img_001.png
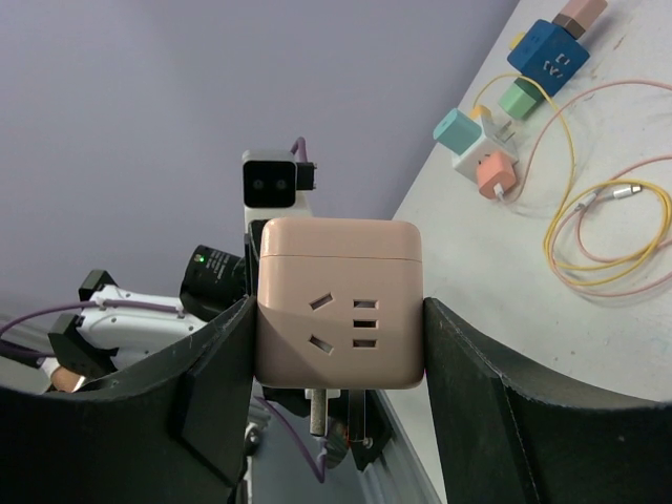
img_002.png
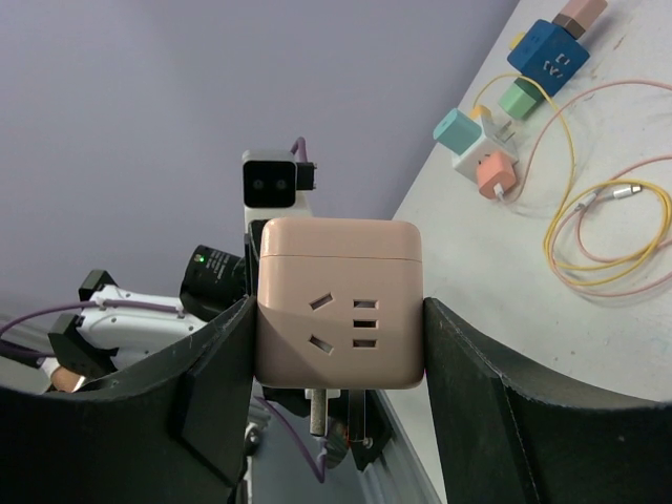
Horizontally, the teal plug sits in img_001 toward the right.
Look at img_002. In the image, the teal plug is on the right.
